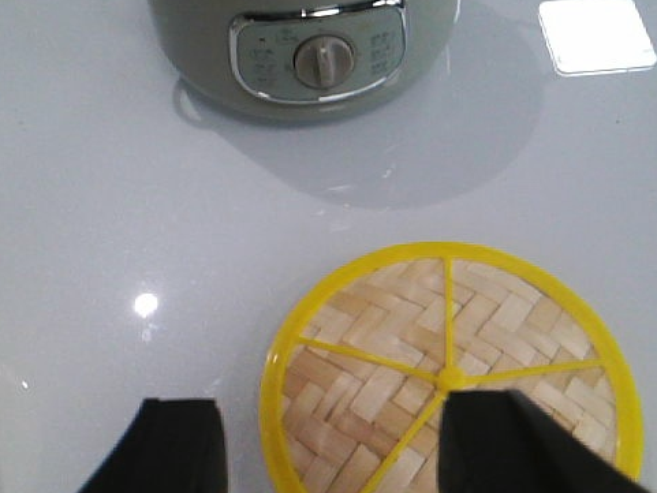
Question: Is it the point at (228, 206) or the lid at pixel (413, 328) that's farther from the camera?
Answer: point at (228, 206)

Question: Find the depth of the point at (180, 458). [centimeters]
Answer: 9.4

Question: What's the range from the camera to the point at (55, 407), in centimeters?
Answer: 42.1

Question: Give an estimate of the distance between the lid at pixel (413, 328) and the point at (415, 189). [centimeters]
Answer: 13.5

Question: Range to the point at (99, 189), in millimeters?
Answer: 511

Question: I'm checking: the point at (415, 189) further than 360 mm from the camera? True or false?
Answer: True

